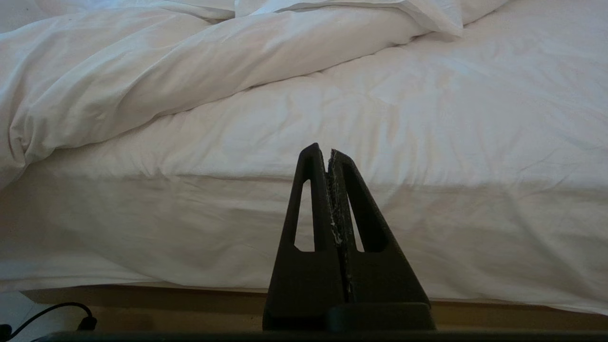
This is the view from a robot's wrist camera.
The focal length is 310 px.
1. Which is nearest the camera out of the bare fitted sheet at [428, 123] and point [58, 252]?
the bare fitted sheet at [428, 123]
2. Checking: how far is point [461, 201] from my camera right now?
roughly 37.3 cm
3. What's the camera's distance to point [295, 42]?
roughly 43.7 cm
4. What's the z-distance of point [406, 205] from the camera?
roughly 37.3 cm
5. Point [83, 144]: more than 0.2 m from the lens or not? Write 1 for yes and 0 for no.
1
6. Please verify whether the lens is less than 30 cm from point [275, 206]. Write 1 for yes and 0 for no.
0
